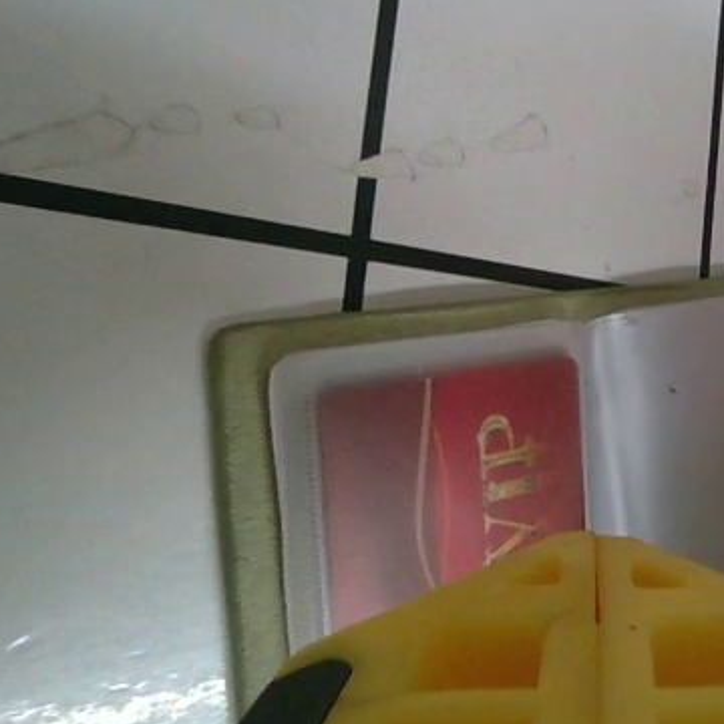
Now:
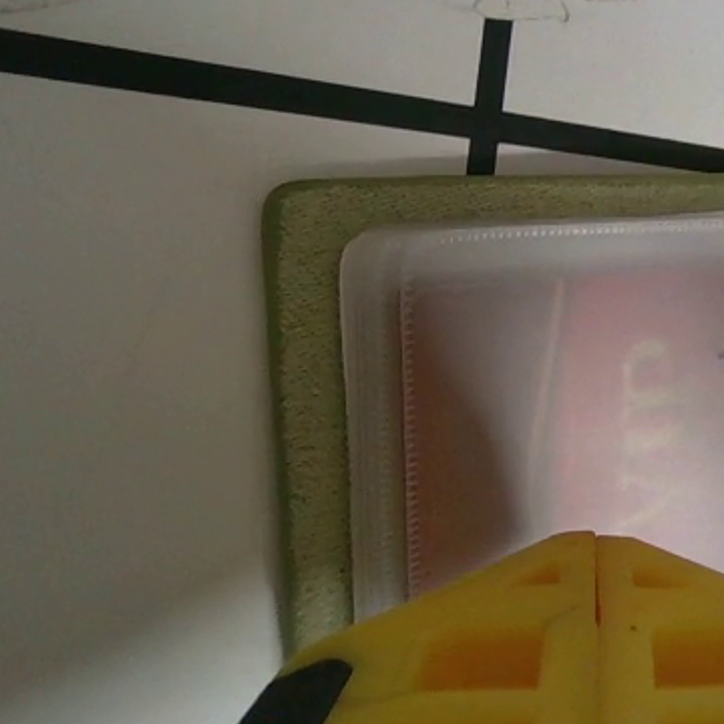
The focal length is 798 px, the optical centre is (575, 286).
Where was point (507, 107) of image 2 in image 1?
[374, 236]
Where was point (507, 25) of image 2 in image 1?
[373, 181]
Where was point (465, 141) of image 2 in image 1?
[344, 260]
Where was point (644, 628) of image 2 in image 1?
on the gripper
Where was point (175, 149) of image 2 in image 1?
[143, 261]
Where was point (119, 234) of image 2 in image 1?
[99, 320]
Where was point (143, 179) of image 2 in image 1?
[119, 282]
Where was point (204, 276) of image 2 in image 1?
[157, 352]
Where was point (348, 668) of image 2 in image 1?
on the gripper
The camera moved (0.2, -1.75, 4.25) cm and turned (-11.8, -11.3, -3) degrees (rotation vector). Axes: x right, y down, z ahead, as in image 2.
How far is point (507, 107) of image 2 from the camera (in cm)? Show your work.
In image 1: (374, 236)
Lens distortion: small
With the camera's turn undone = (374, 236) rotated by (11.8, 11.3, 3) degrees = (539, 63)
Disparity in y = 63 − 107 = -44 px
Pixels from centre = 63 − 286 = -223 px
Depth = (focal length × move down − pixels from centre × move ahead) ÷ disparity = (798 × (-1.75) − (-223) × 4.25) ÷ (-44) = (-1396.5 − (-947.75)) ÷ (-44) = -448.75 ÷ (-44) = 10.2 cm
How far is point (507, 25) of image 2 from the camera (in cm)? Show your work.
In image 1: (373, 181)
Lens distortion: small
With the camera's turn undone = (373, 181) rotated by (11.8, 11.3, 3) degrees = (539, 5)
Disparity in x = 539 − 507 = 32 px
Pixels from centre = 539 − 575 = -36 px
Depth = (focal length × move right − pixels from centre × move ahead) ÷ disparity = (798 × 0.2 − (-36) × 4.25) ÷ 32 = (159.6 − (-153)) ÷ 32 = 312.6 ÷ 32 = 9.8 cm
